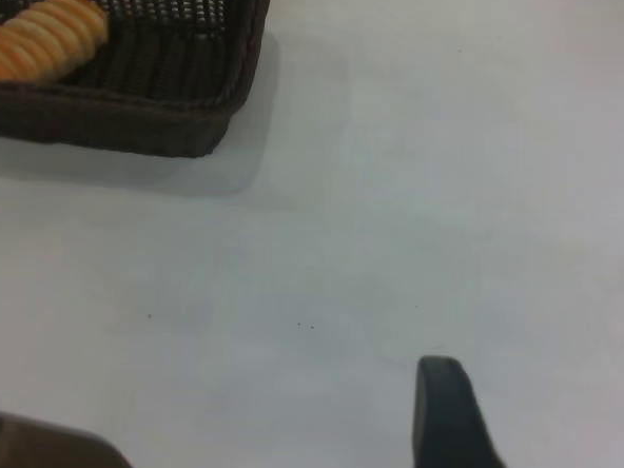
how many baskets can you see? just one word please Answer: one
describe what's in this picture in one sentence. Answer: a dark woven basket with a golden, ridged bread-like item in it sits at the top left of a pale, mostly empty tabletop, with dark gripper parts poking in at the bottom.
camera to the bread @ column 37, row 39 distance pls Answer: 52.3cm.
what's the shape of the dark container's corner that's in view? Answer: it's a rounded corner.
